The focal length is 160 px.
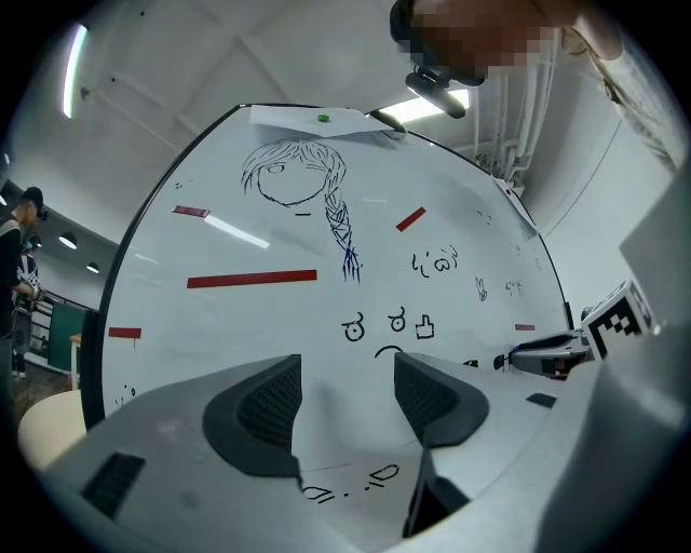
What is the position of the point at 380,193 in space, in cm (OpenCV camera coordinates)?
(4.8, -12.2, 22.4)

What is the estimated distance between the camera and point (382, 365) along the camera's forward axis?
13.7 cm

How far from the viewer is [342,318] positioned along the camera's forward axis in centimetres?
14.5

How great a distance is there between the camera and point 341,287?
0.156m

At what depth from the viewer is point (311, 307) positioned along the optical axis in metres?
0.142

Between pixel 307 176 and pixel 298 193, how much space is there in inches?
1.54

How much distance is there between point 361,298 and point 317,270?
0.050m

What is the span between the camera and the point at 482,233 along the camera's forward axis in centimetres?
26.6

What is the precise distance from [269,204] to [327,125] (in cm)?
27.1

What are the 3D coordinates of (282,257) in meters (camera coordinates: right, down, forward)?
(-0.064, -0.018, 0.152)

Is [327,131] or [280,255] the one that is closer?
[280,255]

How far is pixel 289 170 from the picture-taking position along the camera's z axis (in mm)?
202

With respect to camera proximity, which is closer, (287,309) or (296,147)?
(287,309)

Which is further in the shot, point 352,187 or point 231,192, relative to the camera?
point 352,187

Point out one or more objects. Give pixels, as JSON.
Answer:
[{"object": "person", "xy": [19, 271]}]

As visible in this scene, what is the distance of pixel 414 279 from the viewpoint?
7.09 inches

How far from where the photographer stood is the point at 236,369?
0.061 meters

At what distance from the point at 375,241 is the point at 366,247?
1.6 centimetres
